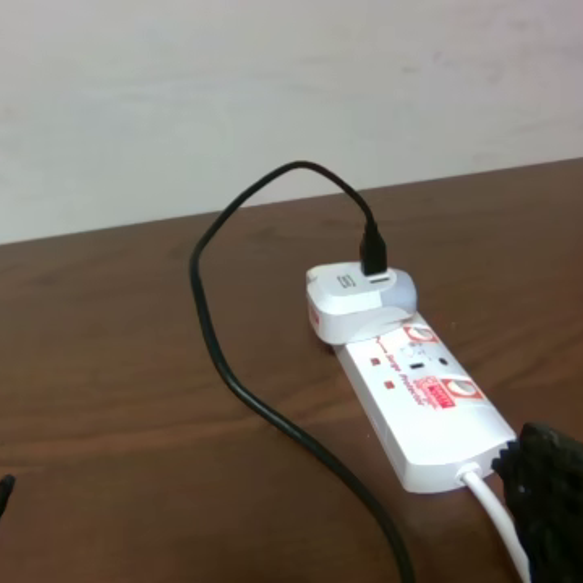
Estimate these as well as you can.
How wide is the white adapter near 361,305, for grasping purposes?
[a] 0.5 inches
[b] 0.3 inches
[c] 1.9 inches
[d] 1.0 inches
[c] 1.9 inches
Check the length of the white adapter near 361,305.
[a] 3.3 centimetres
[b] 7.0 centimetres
[b] 7.0 centimetres
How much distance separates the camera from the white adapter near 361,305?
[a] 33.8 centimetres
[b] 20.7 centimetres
[a] 33.8 centimetres
